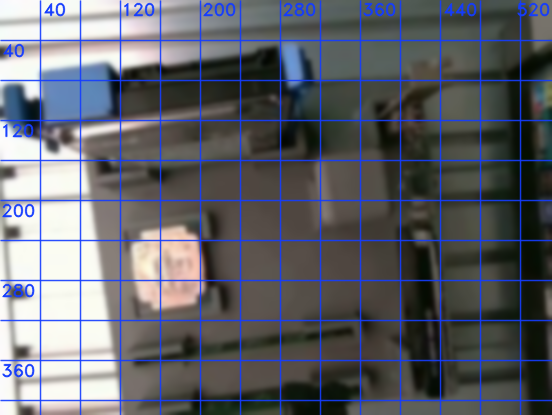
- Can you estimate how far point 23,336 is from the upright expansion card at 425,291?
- about 0.261 metres
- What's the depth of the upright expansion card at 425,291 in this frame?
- about 0.286 metres
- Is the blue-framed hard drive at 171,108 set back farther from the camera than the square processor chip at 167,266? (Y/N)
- N
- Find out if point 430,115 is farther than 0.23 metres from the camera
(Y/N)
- Y
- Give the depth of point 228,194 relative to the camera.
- about 0.360 metres
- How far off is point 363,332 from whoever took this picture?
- about 0.336 metres
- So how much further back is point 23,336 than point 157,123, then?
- about 0.148 metres
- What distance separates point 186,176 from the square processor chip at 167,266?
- about 0.059 metres
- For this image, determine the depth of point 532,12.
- about 0.313 metres
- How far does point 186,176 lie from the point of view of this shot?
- about 0.360 metres
